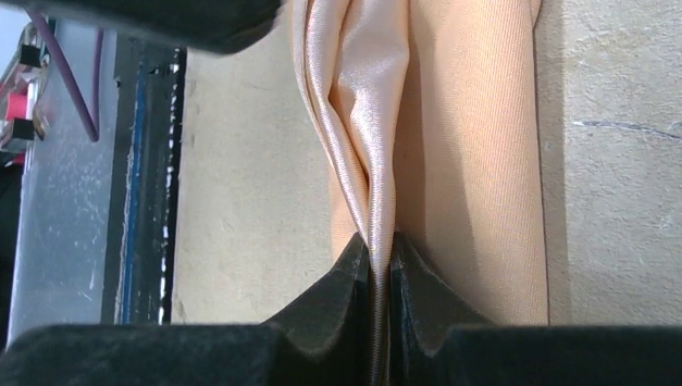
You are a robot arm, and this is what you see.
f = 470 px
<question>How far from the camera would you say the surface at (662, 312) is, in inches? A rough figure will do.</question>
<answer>4 inches</answer>
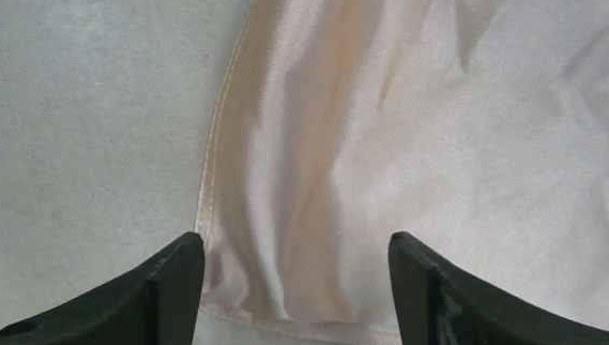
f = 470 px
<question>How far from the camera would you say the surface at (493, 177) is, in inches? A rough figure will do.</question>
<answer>7 inches</answer>
